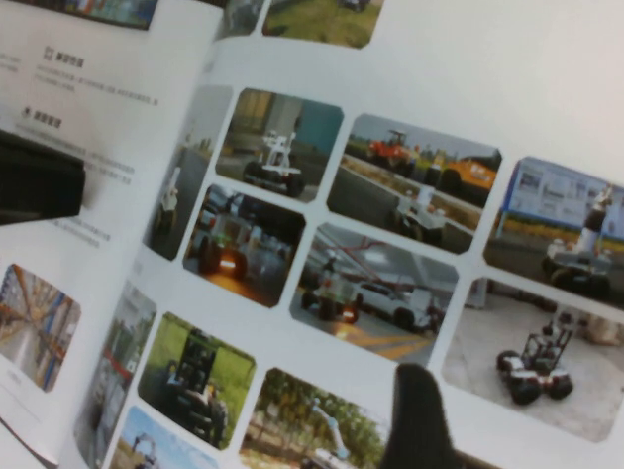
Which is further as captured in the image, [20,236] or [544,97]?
[20,236]

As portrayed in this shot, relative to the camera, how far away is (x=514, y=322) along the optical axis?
0.491ft

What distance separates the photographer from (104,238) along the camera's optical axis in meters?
0.251

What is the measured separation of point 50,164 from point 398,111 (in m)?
0.154

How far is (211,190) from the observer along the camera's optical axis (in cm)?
19.0

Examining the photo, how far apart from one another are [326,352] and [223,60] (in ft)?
0.352

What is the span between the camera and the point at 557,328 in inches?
5.77

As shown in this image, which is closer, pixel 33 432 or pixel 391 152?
pixel 391 152

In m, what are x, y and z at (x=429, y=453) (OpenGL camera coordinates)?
(0.016, -0.031, -0.084)

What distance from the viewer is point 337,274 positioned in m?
0.164

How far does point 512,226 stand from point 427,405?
7.1cm

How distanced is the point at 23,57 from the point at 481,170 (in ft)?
0.792

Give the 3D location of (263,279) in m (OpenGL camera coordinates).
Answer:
(-0.014, -0.013, -0.173)

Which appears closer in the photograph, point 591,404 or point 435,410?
point 435,410

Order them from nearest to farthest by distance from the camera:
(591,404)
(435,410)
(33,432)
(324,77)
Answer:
(435,410), (591,404), (324,77), (33,432)

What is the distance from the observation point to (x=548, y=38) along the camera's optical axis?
0.157 m

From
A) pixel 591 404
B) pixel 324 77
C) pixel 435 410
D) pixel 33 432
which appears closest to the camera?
pixel 435 410

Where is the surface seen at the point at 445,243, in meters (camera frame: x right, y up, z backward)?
(0.035, -0.002, -0.156)

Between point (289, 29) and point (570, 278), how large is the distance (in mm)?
109

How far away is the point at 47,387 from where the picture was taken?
249 mm

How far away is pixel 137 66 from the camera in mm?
256

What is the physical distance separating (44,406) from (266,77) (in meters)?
0.164

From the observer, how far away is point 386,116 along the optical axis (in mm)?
167
